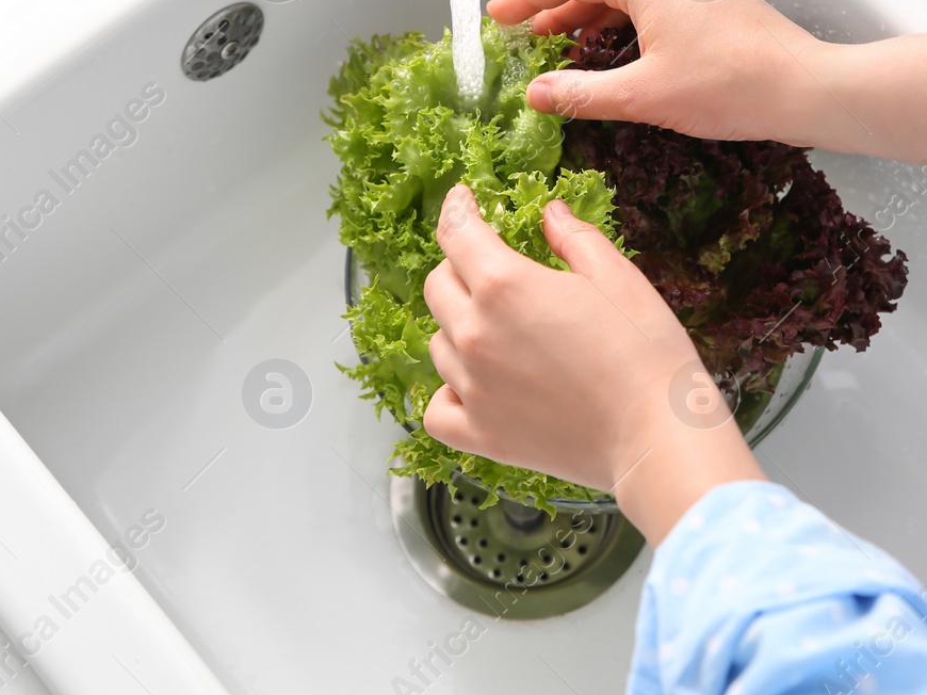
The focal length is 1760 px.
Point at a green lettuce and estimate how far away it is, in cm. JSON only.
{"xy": [406, 196], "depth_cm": 77.9}
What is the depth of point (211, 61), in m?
0.846
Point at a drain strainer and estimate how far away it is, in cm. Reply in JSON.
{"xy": [508, 550], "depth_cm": 86.9}
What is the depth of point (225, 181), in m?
0.915
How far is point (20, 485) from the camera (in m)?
0.696
